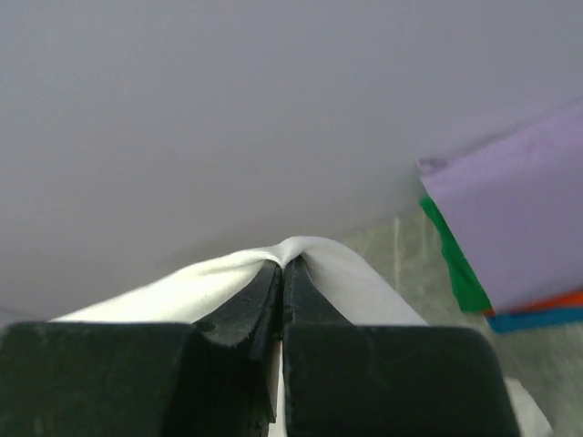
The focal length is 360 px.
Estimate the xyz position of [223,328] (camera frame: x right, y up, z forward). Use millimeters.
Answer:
(-16, -23, 74)

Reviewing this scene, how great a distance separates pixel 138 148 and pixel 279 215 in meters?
0.232

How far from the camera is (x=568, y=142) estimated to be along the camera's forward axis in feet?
1.427

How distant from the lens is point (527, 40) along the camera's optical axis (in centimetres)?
36.1

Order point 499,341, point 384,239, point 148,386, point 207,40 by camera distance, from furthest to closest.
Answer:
1. point 384,239
2. point 499,341
3. point 207,40
4. point 148,386

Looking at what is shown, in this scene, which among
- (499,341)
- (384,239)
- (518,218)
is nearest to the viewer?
(518,218)

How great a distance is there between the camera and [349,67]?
1.196 feet

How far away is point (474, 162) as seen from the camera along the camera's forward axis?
479 millimetres

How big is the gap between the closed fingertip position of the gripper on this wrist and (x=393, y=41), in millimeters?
289

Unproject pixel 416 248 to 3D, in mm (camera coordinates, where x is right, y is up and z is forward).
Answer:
(187, -50, 568)

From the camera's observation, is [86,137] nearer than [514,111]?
Yes

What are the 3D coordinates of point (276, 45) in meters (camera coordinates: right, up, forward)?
(-0.021, 0.161, 0.335)

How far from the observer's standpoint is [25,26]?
0.297 metres

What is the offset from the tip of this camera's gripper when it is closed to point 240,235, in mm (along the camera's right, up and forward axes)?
(-95, -13, 460)

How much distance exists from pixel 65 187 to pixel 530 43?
1.869 ft

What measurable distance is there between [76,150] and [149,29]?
0.613 feet

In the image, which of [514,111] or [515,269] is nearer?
[515,269]

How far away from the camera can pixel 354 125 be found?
43.0cm

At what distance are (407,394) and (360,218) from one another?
1.916 feet

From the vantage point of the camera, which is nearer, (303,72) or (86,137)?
(303,72)

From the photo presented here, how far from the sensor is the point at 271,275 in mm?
115

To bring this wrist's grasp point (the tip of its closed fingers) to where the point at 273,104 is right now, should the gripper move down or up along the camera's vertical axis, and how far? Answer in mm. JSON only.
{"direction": "up", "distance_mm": 142}

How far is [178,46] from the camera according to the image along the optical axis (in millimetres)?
326

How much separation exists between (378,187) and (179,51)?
33.0 centimetres

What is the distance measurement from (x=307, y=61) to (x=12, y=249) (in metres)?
0.559

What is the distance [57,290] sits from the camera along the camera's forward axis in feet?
2.325

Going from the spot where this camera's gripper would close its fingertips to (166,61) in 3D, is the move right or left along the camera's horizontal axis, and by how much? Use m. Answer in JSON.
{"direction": "left", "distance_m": 0.120}
